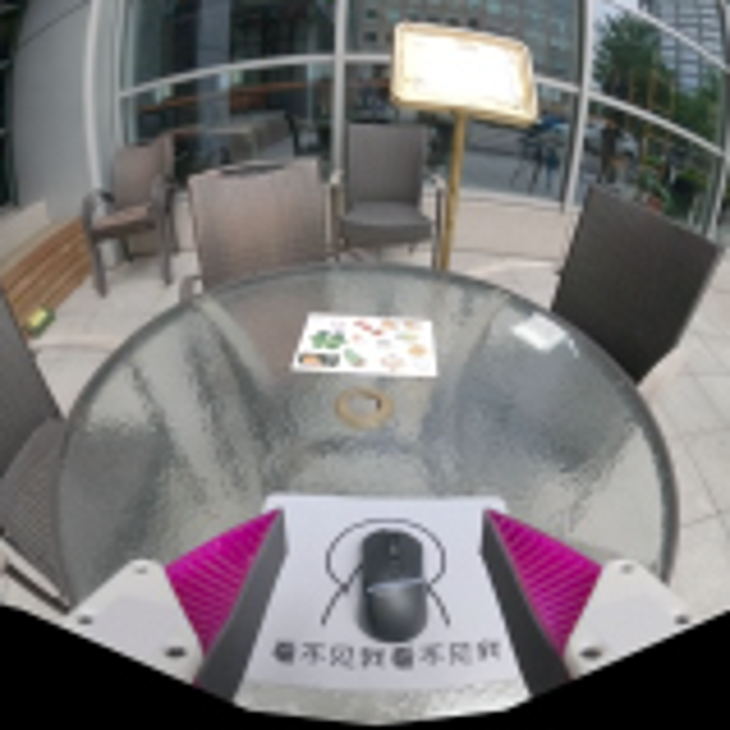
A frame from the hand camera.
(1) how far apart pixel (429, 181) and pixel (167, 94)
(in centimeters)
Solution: 228.1
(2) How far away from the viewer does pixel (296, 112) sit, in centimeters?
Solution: 261.0
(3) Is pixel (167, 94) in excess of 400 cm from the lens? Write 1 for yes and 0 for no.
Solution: 0
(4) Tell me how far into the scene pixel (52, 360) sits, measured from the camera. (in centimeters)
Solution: 177.6
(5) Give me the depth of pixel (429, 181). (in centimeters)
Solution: 274.7
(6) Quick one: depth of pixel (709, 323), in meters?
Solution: 2.295
